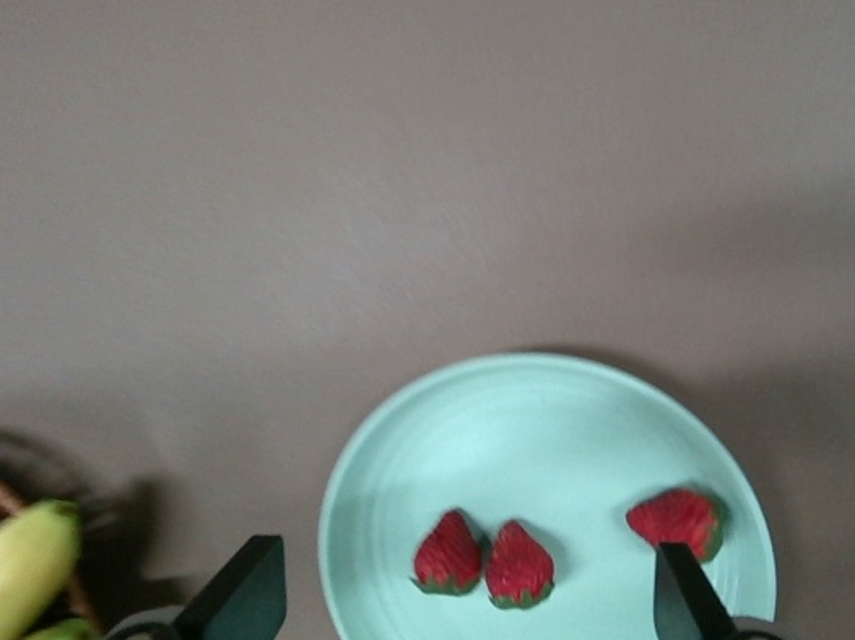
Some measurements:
how far sideways is the pale mint-green plate near (x=392, y=478) from the tool tip
a) left by 4.6 cm b) right by 4.6 cm
Answer: a
How much approach distance remains between the fingertips and the pale mint-green plate near (x=392, y=478)?
a) 8.3 cm b) 13.5 cm c) 21.9 cm
Answer: b
